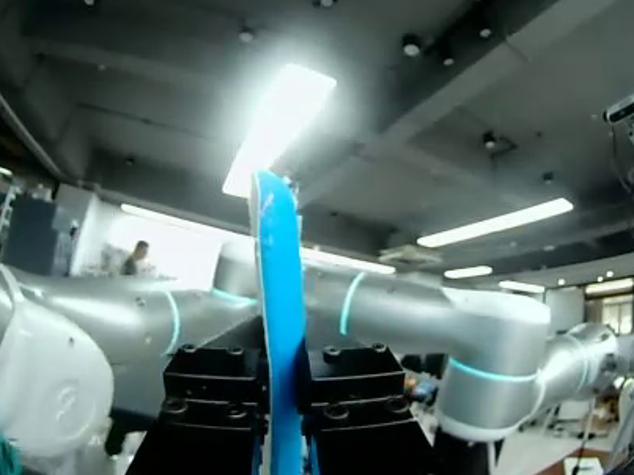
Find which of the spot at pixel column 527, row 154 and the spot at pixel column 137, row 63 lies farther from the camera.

the spot at pixel column 527, row 154

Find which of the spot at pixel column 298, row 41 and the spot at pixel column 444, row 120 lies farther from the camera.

the spot at pixel column 444, row 120

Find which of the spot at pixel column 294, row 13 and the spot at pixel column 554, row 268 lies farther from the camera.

the spot at pixel column 554, row 268

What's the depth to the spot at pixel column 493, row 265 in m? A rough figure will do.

5.4m

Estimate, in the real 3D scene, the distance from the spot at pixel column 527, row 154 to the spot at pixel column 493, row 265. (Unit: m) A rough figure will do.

3.2m

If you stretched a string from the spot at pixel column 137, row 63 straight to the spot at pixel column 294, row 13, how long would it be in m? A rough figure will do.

1.4m

